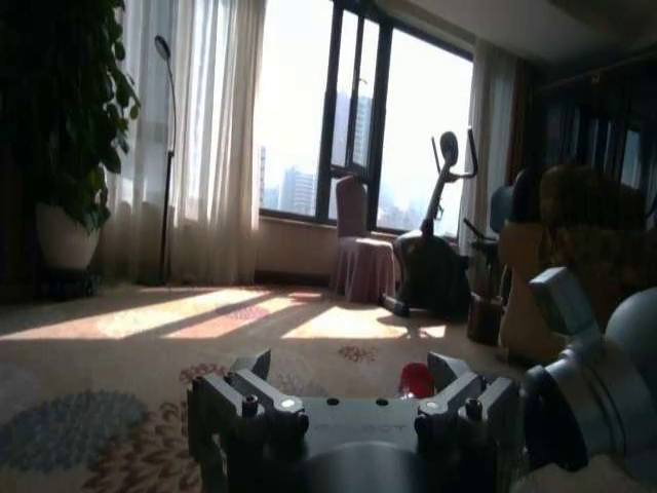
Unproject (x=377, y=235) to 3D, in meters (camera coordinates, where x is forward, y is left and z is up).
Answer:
(3.881, -0.507, 0.117)

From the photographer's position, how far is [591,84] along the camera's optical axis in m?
3.67

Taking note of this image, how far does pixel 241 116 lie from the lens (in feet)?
9.66

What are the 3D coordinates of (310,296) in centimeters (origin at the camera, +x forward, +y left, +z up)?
(302.7, 20.8, -32.0)

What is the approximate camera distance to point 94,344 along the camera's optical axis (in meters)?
1.50

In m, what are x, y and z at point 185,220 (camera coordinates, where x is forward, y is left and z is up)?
(2.839, 1.264, 0.184)

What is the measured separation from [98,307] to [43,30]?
1.14 m

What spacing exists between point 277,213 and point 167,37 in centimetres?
146.0

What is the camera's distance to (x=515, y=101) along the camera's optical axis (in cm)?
433.8

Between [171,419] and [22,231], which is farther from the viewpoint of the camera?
[22,231]

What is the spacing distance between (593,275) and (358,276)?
178.1 centimetres

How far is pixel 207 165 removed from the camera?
2.85 metres

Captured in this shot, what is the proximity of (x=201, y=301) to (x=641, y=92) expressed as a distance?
439.4 cm

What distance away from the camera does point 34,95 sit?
178.0cm

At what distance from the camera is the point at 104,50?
6.367 ft

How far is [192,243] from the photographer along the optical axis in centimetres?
287.4

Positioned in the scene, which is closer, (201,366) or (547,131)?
(201,366)

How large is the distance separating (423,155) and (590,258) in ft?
8.66

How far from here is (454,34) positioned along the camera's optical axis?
4066 millimetres

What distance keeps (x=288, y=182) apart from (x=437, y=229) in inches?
77.64

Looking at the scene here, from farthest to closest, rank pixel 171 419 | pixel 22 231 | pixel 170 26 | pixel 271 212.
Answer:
pixel 271 212 > pixel 170 26 > pixel 22 231 > pixel 171 419

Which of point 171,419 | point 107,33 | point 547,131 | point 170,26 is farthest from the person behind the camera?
point 547,131

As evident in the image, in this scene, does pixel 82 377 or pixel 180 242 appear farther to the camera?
pixel 180 242
